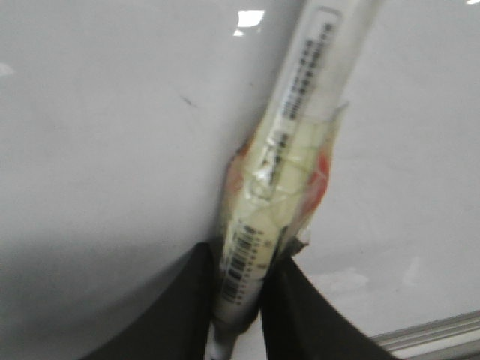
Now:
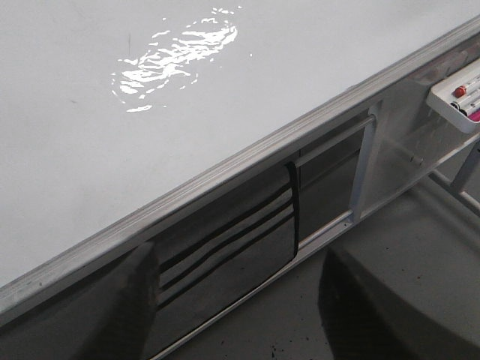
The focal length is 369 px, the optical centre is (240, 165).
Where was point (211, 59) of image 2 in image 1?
out of view
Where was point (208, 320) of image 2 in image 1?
out of view
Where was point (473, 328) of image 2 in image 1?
out of view
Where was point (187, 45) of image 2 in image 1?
out of view
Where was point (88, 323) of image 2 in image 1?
on the gripper
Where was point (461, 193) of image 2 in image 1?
out of view
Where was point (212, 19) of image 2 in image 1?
out of view
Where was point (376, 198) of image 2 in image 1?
out of view
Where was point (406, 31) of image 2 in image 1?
out of view
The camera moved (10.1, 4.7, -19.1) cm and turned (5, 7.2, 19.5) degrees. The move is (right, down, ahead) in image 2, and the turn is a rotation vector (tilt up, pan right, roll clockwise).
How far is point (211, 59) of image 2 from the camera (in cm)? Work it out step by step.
Same point in image 1: out of view, so can't triangulate
Estimated depth ≈ 32.3 cm
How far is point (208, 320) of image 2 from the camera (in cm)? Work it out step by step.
Same point in image 1: out of view, so can't triangulate
Estimated depth ≈ 64.5 cm
